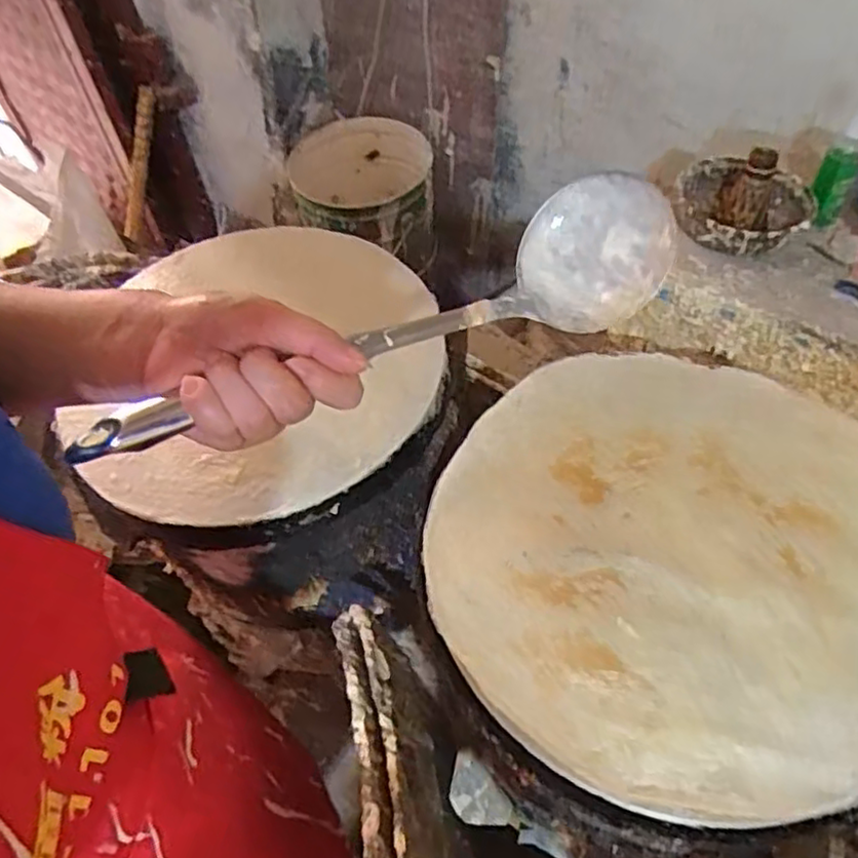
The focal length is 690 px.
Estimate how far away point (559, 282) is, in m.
0.347
